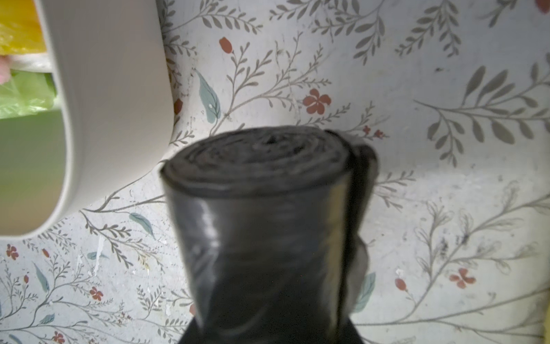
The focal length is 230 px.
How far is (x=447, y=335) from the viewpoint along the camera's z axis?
151 mm

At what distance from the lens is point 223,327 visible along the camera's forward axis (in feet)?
0.182

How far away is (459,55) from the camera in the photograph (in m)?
0.113

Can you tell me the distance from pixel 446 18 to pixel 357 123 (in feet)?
0.203

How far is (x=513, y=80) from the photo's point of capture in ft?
0.364

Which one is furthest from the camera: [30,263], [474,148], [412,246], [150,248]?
[30,263]

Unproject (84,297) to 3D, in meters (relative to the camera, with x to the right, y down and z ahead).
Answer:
(-0.181, 0.111, 0.228)

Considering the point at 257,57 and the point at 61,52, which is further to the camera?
the point at 257,57

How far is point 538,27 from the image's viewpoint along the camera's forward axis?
0.341ft

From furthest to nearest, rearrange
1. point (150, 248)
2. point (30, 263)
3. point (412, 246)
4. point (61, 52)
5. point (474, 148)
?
point (30, 263) > point (150, 248) > point (412, 246) > point (474, 148) > point (61, 52)

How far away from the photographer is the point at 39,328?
0.846ft

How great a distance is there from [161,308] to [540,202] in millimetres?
266

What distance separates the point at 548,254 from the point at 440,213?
0.054 m

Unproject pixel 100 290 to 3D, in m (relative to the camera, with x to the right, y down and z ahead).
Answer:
(-0.161, 0.101, 0.220)

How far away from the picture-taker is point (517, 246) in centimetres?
12.9

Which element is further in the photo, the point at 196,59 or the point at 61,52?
the point at 196,59

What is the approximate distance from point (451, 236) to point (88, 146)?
0.186 meters

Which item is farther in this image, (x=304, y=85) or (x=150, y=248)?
(x=150, y=248)

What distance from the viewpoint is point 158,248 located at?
191mm

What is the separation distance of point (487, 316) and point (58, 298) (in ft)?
1.167

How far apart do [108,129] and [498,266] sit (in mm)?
211

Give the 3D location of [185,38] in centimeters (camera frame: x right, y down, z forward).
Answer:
(-5.7, -7.9, 14.3)

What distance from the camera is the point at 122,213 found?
191 mm
